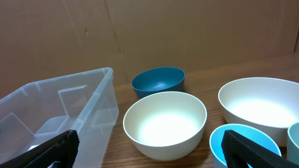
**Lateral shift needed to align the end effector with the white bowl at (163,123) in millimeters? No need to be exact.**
right by 36

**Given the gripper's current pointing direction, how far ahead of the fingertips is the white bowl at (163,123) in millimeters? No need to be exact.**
225

